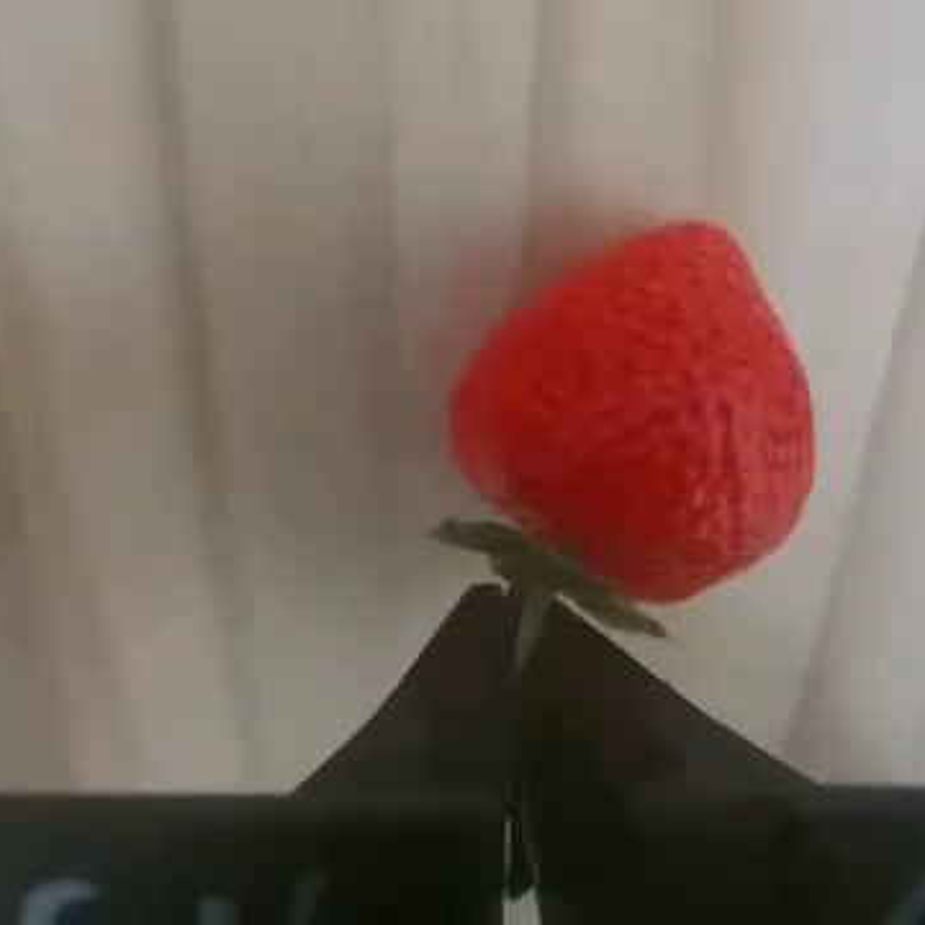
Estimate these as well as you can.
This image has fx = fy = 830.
How far should the jaws open to grab the red strawberry at pixel column 630, row 402, in mm?
Answer:
about 37 millimetres
Compute the depth of the red strawberry at pixel column 630, row 402 in camera coordinates. Give it in mm.
Answer:
about 87 millimetres
